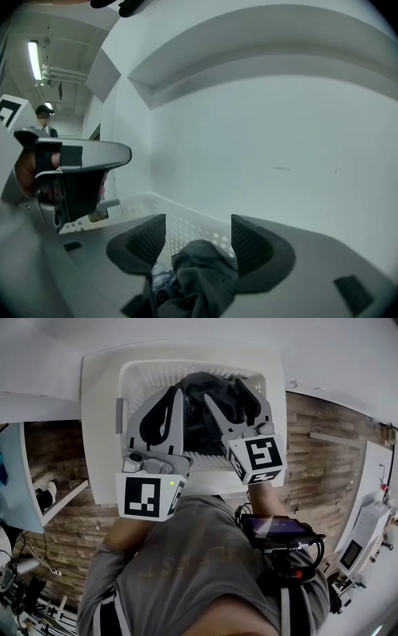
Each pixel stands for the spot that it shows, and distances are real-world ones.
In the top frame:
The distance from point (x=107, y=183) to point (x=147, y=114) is forty-six centimetres.
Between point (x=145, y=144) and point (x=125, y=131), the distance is twelve centimetres.
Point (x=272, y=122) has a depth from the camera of twenty-five centimetres.
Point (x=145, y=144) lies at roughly fifty centimetres from the camera.
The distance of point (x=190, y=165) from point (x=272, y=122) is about thirty centimetres.
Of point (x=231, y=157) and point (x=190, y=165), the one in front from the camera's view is point (x=231, y=157).
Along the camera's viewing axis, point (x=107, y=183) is forty-nine centimetres out.
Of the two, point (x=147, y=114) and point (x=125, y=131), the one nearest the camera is point (x=125, y=131).
